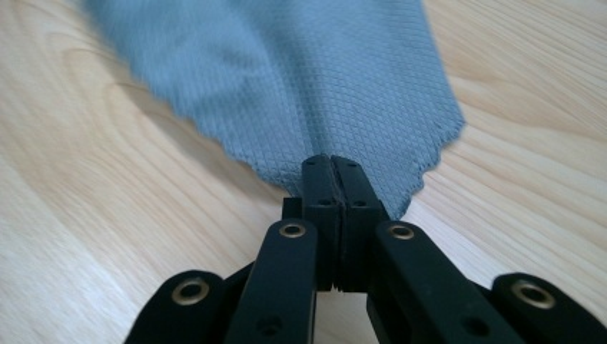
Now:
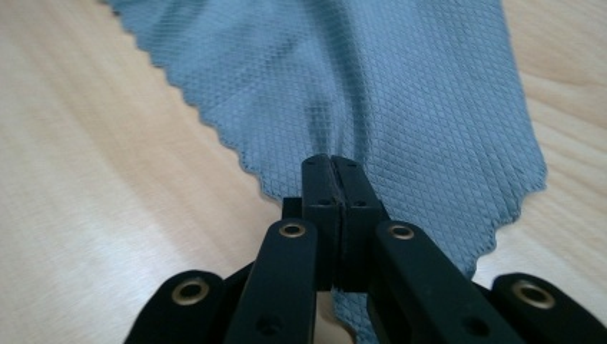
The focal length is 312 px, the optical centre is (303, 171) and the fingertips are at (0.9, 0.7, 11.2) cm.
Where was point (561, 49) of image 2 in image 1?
[470, 50]
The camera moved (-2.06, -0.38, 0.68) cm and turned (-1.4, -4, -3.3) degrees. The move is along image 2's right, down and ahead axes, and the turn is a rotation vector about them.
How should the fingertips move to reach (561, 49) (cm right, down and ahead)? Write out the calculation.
Match in image 1: (470, 50)
Lens distortion: small
Without the rotation = (470, 50) rotated by (1.4, 4, 3.3) degrees = (508, 47)
Shift in x = 508 - 561 = -53 px
Pixels from centre = 508 - 303 = 205 px
Depth = (focal length * move right - pixels from centre * move ahead) / shift = (312 * (-2.06) - 205 * 0.68) / (-53) = (-642.72 - 139.4) / (-53) = -782.12 / (-53) = 14.8 cm
Right of the camera ~ 12.4 cm
Down from the camera ~ -5.9 cm
Offset = (right, down, depth) - fingertips = (12.4, -5.9, 14.8) - (0.9, 0.7, 11.2) = (11.5, -6.6, 3.6) cm
Between the fingers? no
